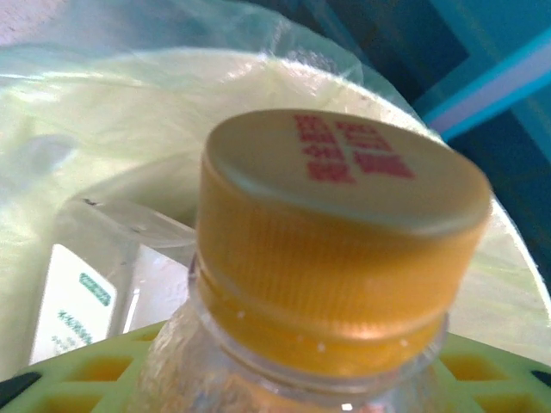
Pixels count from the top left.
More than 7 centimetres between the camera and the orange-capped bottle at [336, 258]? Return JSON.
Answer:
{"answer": false}
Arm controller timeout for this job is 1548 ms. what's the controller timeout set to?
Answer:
1548 ms
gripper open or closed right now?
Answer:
It's partly open, with its fingers on either side of a bottle.
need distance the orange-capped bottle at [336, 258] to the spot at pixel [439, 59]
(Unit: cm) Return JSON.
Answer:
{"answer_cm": 15.4}
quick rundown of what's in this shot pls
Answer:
A clear bottle with an orange-gold cap sits between yellow-green gripper fingers, above a lined bin holding a clear container with a white and green label.
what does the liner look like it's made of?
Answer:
It looks like thin, see-through plastic.
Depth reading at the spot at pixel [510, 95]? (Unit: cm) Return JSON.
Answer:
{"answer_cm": 14.3}
